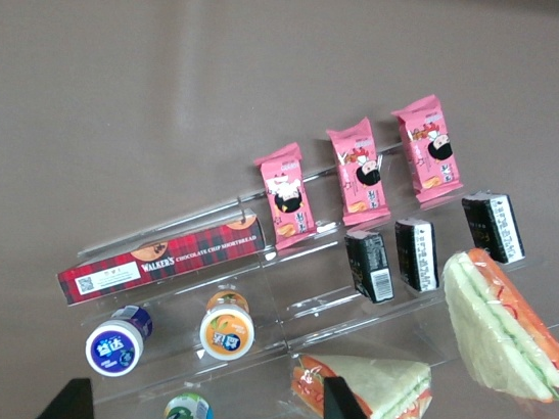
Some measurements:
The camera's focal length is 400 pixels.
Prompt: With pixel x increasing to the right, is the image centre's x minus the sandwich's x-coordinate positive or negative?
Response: negative

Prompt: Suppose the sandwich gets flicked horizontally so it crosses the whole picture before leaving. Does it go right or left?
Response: left

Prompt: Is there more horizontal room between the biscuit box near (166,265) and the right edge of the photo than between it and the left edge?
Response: yes

